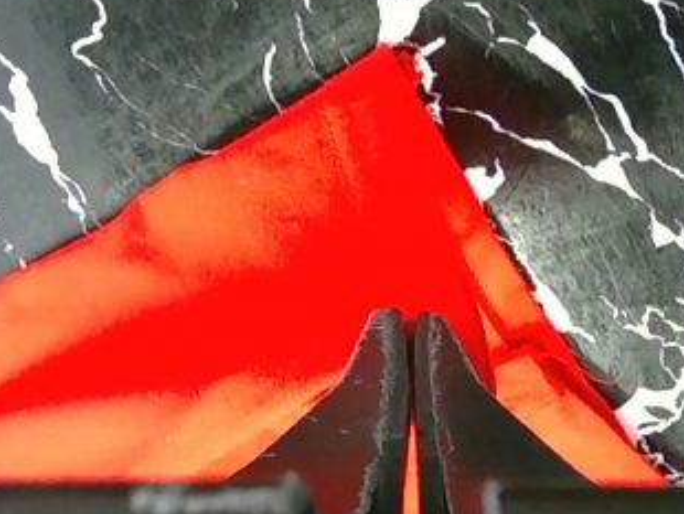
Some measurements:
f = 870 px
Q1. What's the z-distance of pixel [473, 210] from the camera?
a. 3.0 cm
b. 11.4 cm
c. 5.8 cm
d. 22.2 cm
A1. d.

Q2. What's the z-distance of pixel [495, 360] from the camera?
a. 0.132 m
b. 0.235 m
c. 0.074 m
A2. b.

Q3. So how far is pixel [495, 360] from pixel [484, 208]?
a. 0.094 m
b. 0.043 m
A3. b.

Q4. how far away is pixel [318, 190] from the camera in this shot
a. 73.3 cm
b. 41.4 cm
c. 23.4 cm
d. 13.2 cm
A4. c.

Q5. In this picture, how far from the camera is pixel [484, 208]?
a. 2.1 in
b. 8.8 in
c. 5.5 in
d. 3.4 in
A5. b.

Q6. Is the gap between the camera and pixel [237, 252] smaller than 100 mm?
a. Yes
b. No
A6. b.

